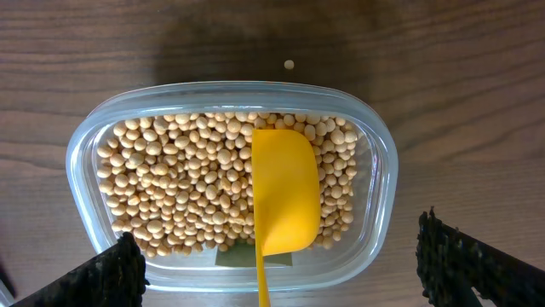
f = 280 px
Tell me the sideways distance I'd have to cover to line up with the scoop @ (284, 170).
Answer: 0.007 m to the right
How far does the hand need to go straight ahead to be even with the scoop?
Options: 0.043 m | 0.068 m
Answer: 0.043 m
